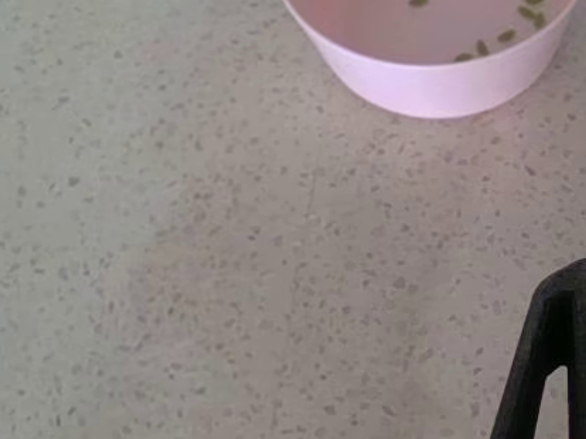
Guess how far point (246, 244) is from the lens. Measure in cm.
35.4 cm.
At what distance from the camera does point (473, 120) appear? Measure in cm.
Approximately 36.6 cm.
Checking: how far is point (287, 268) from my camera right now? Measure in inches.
Approximately 13.6 in.
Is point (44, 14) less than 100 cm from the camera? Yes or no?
yes
